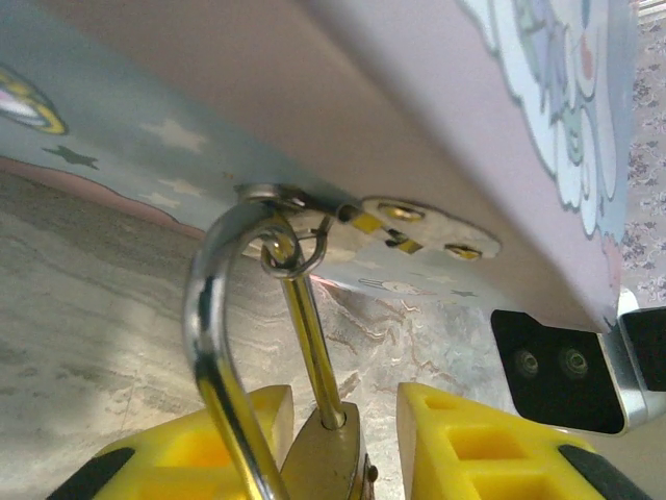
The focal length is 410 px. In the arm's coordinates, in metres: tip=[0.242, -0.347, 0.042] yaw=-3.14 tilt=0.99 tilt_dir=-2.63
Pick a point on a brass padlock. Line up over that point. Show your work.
Brass padlock: pixel (327, 464)
Going straight down, the gripper lands at: (262, 379)
Offset right in the picture ≈ -0.008 m (measured parallel to the ground, though from here the point appears right of the landing spot)
Offset up in the picture ≈ -0.010 m
Picture right, in the arm's axes = (cos(yaw), sin(yaw)) = (cos(-3.14), sin(-3.14)) = (-1.000, -0.002)
Picture up, in the arm's axes = (-sin(yaw), cos(yaw)) = (0.002, -1.000)
Move = offset right × picture right + offset up × picture up = -0.008 × (-1.000, -0.002) + (-0.010) × (0.002, -1.000) = (0.008, 0.010) m
Target = tip + move = (0.242, -0.347) + (0.008, 0.010) = (0.250, -0.337) m
Length of the move = √(0.008² + 0.010²) = 0.013 m
Lined up already (within 0.02 m)? 0.013 < 0.02, so yes
